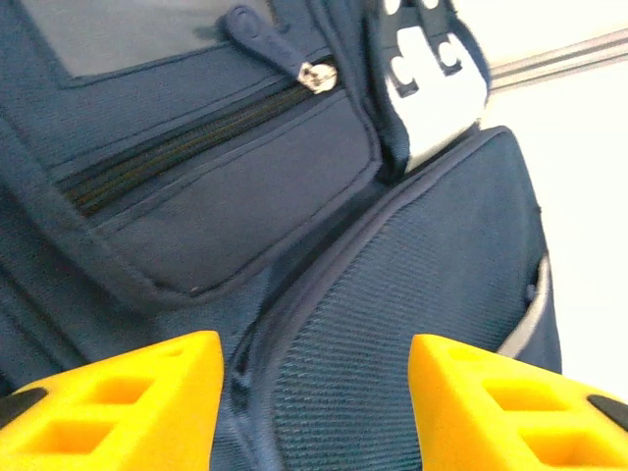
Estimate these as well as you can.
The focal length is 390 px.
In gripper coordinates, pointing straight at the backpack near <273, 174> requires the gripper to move up.
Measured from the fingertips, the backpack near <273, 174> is 59 millimeters away.
